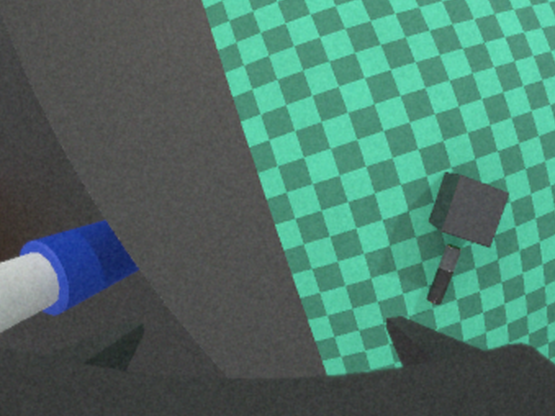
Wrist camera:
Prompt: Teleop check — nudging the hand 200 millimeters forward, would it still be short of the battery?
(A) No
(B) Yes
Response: (A)

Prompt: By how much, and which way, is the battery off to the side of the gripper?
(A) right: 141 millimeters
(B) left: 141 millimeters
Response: (A)

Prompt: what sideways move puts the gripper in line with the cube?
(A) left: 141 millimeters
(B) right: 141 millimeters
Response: (B)

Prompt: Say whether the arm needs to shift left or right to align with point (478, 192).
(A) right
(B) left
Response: (A)

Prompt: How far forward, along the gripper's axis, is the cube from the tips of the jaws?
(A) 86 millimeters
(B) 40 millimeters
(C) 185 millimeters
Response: (A)

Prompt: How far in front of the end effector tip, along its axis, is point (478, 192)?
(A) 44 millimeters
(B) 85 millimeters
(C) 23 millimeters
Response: (B)

